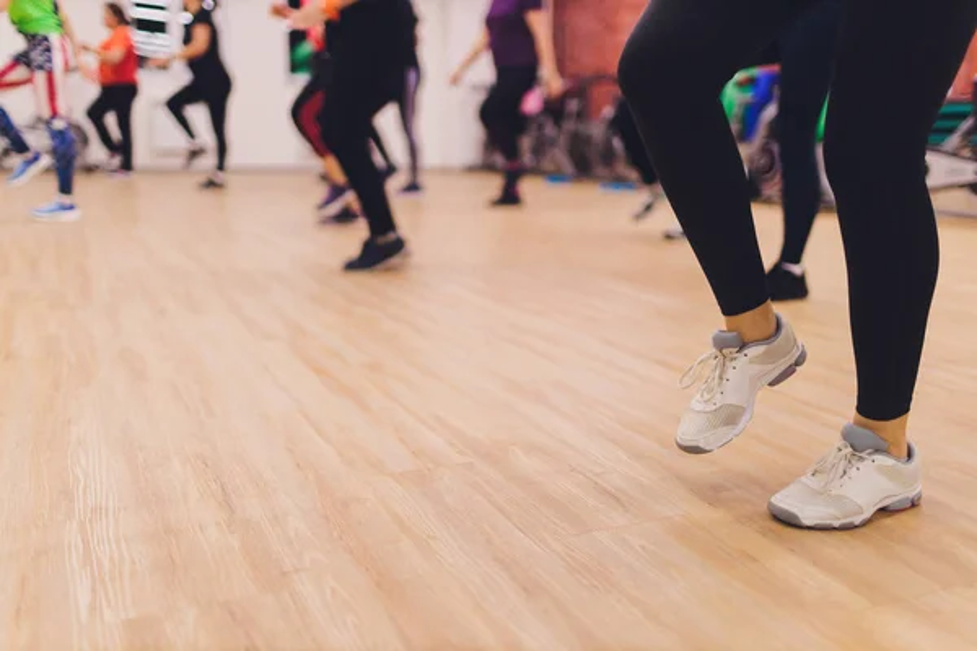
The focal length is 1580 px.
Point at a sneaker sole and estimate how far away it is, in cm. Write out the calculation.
Position in the image: (850, 521)
Edges: (774, 516), (922, 500)
Size in the image = √((922 − 774)² + (516 − 500)²) = 149 px
True size ≈ 23.3 cm
Distance from the camera = focal length × true size / size in the image = 1580 × 23.3 / 149 = 247.1 cm
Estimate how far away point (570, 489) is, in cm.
256.5
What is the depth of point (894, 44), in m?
2.257
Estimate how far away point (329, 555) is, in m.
2.341
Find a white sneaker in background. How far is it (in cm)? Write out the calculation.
Position in the image: (850, 485)
Edges: (771, 513), (919, 461)
Size in the image = √((919 − 771)² + (513 − 461)²) = 157 px
True size ≈ 24.2 cm
Distance from the camera = focal length × true size / size in the image = 1580 × 24.2 / 157 = 243.5 cm
